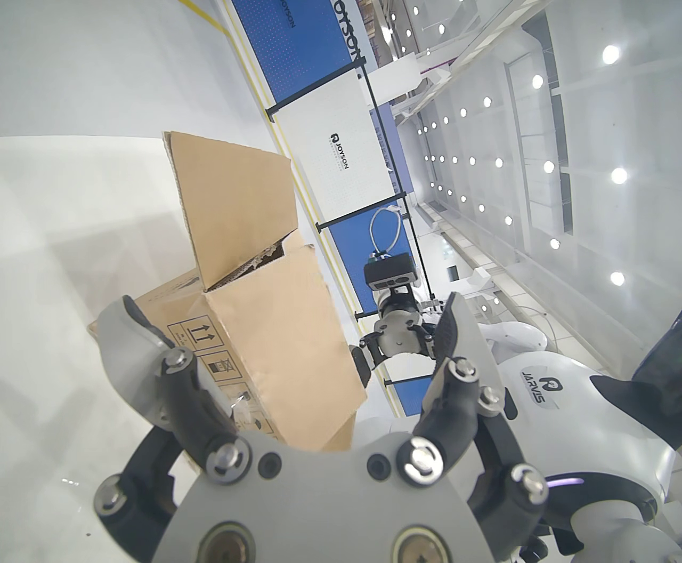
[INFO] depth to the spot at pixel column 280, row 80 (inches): 103.0
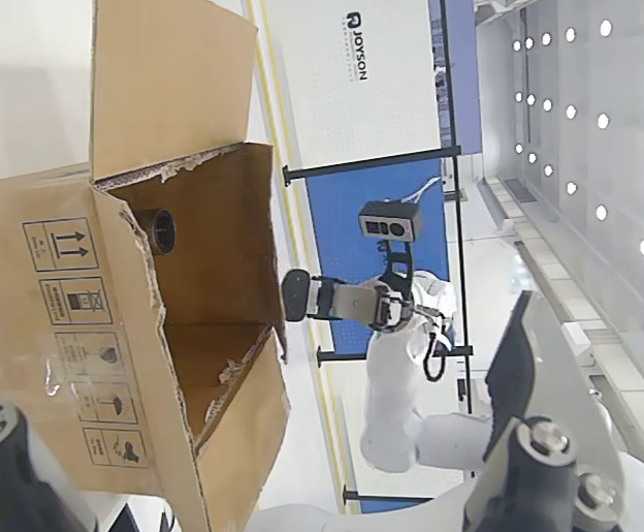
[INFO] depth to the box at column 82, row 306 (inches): 12.0
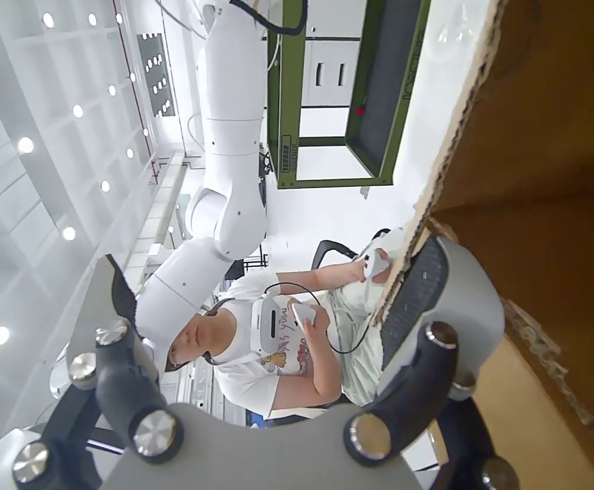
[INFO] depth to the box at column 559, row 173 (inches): 8.3
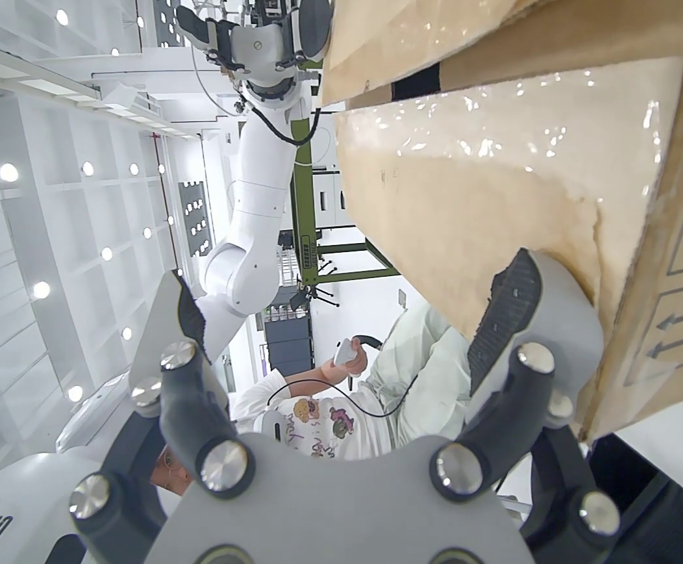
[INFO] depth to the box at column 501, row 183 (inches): 4.2
